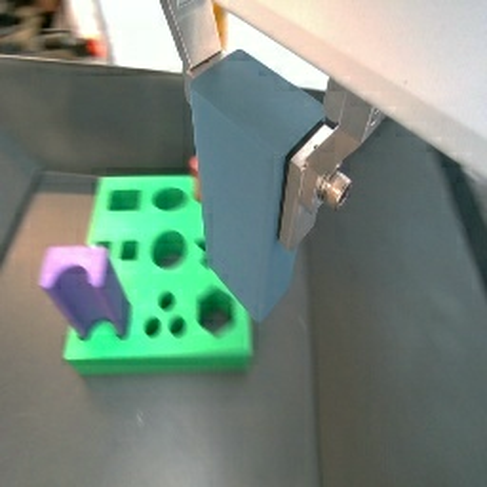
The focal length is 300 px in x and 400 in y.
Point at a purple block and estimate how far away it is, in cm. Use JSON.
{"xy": [84, 267], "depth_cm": 30.1}
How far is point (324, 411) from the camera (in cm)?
38.2
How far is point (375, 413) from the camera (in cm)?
33.5
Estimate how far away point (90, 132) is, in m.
0.512
